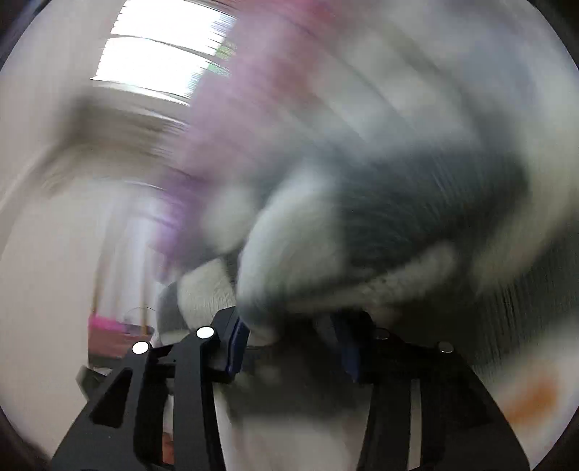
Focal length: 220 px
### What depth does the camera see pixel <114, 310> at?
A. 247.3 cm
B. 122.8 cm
B.

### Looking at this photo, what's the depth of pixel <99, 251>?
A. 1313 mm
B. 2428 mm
A.

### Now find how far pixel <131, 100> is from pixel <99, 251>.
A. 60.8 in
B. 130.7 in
A.

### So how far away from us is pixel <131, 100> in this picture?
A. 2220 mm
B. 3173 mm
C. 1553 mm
C.

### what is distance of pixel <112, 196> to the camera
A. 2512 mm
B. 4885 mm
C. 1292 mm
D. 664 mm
C.

